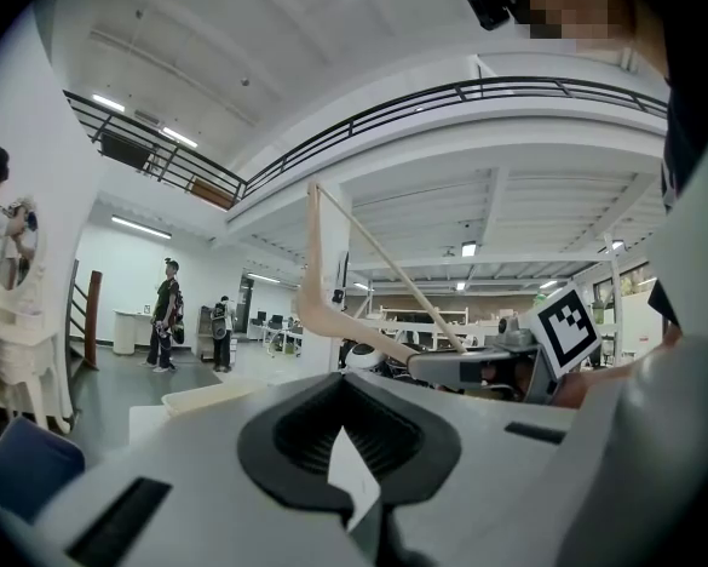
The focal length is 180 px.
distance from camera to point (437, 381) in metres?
0.16 m
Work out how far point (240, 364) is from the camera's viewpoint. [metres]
3.69 m
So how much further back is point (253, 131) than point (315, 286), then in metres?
3.61 m
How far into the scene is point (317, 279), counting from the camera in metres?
0.25 m
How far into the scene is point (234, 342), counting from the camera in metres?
3.74 m
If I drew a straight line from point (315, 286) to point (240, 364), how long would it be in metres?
4.75 m
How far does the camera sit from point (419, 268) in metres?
1.35 m
